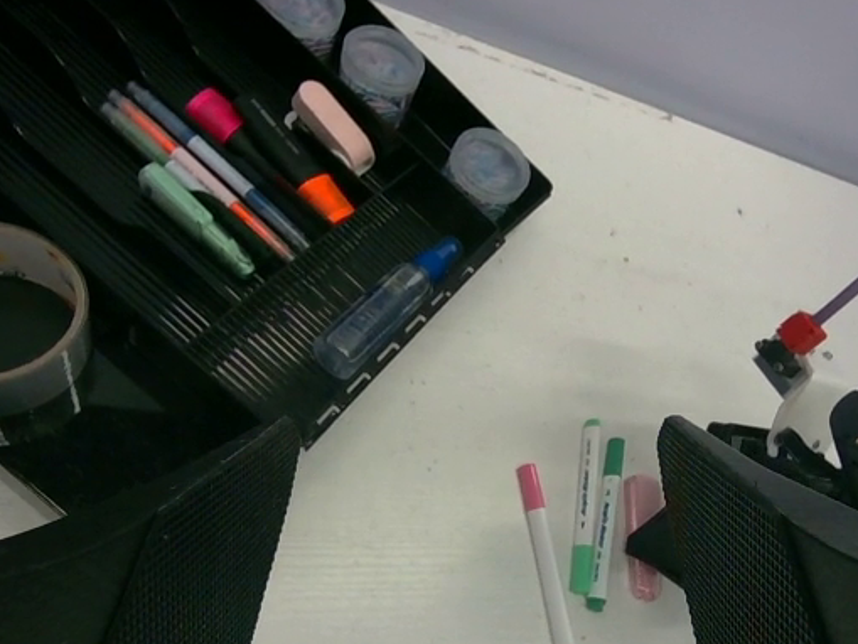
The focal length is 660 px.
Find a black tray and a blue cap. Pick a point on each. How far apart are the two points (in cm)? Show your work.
Black tray: at (63, 21), depth ≈ 40.6 cm
Blue cap: at (437, 260), depth ≈ 44.6 cm
Difference across the image ≈ 27.2 cm
Depth difference = 44.6 - 40.6 = 4.0 cm
Distance = √(difference across the image² + depth difference²) = √(27.2² + 4.0²) = 27.5 cm
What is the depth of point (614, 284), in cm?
55.6
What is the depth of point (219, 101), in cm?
42.6
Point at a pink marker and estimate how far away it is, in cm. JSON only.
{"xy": [560, 631], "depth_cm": 40.1}
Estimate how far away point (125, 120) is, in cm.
40.0
